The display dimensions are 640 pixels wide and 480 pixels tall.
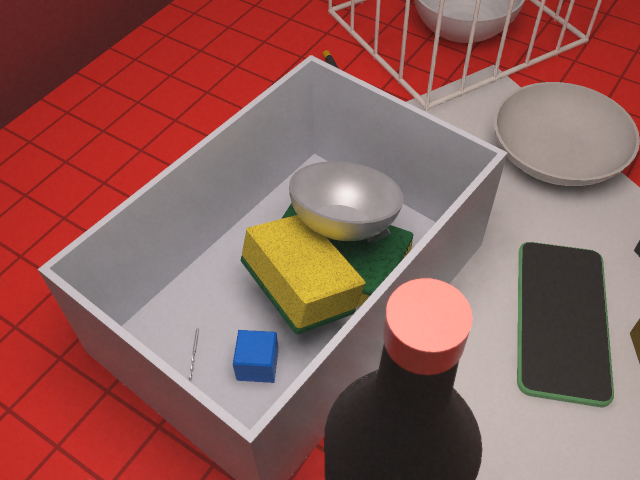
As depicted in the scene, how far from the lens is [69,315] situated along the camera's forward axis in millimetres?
513

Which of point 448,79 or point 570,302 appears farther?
point 448,79

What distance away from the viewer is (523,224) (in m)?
0.649

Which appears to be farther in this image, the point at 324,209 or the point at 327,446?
the point at 324,209

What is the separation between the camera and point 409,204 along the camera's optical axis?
0.657 meters

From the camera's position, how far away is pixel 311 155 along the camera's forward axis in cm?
70.3

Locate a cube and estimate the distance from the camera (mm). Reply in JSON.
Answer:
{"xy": [256, 356], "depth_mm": 530}

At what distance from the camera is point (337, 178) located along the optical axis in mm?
592

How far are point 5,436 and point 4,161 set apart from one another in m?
0.306

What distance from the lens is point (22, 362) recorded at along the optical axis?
568 mm

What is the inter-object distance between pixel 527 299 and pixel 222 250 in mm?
274

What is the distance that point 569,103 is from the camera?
0.723 meters

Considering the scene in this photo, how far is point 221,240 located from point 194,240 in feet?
0.120

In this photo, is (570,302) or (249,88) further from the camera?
(249,88)

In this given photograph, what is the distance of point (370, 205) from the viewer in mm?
585

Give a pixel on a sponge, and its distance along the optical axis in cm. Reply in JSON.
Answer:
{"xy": [301, 273], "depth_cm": 51.7}

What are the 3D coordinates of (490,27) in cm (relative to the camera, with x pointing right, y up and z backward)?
(19.0, 23.7, -76.6)

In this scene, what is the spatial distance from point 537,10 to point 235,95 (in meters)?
0.397

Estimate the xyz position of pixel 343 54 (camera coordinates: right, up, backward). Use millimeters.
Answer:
(28, 219, -810)
